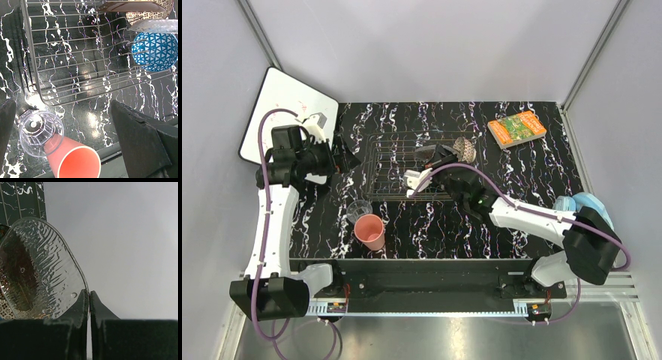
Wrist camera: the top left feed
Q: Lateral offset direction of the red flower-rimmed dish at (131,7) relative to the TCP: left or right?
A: Right.
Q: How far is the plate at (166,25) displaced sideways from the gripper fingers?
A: Right by 0.156 meters.
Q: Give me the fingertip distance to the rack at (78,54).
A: Around 0.296 meters.
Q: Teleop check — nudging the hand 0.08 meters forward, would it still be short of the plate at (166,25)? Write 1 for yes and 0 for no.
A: 1
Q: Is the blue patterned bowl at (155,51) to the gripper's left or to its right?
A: Right.
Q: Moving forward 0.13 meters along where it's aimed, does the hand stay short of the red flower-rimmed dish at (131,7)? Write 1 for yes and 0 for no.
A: 1
